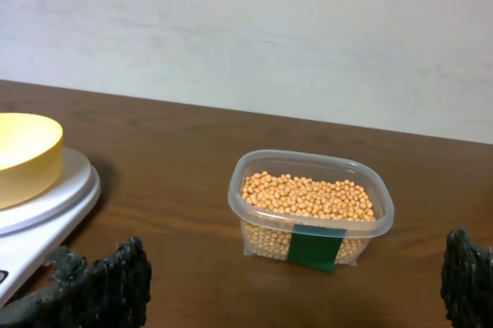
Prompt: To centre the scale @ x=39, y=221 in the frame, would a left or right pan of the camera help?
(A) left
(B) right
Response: A

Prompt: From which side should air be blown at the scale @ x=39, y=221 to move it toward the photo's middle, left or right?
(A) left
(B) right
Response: A

